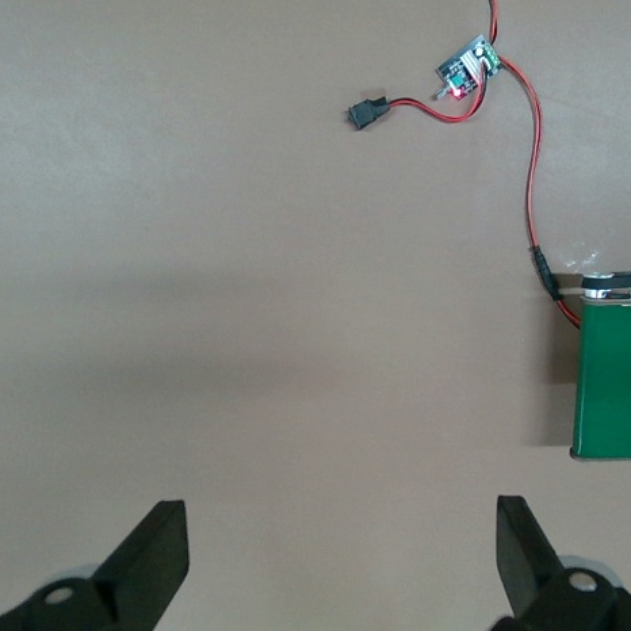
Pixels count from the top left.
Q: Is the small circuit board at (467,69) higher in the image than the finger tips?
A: yes
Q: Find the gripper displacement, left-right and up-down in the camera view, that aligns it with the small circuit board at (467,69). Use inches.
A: right 3.6 in, then up 10.1 in
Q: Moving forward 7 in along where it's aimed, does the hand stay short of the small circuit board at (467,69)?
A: yes
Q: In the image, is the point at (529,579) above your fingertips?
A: no
